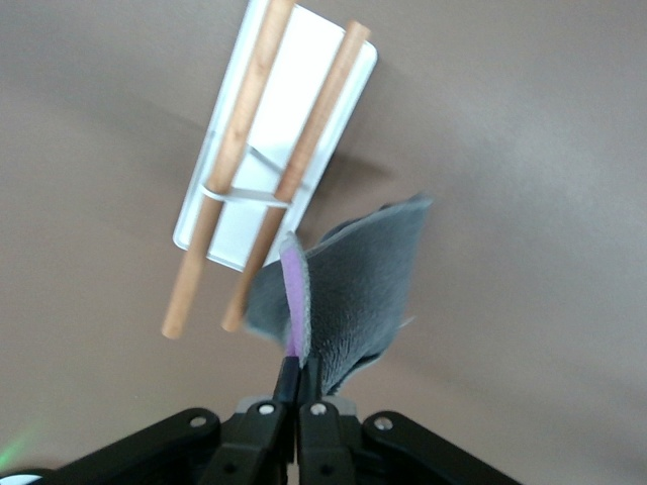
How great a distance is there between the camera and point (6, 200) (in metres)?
0.376

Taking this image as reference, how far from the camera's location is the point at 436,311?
0.440m

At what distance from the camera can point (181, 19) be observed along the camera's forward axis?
31.2 cm

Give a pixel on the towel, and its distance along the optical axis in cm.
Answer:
(349, 298), 19.3 cm

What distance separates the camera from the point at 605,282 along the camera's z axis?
42.6 cm

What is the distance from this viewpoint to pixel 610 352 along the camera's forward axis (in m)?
0.469

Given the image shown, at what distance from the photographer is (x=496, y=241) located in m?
0.403

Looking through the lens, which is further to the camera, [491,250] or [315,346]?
[491,250]

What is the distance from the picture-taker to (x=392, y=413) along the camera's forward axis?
114 millimetres

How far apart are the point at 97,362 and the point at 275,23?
17.46 inches

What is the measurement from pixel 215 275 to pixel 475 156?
0.938 ft

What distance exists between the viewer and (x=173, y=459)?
0.099 m

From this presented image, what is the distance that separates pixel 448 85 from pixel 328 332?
262 millimetres

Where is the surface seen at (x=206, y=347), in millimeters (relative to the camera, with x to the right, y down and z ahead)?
(-141, 117, 458)

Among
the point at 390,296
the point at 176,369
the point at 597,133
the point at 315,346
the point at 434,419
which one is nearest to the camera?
the point at 315,346

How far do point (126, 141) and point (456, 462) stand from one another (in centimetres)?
36.7

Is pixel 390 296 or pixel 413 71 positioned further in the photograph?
pixel 413 71

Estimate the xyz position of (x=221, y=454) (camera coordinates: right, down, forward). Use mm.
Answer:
(-24, 48, 90)
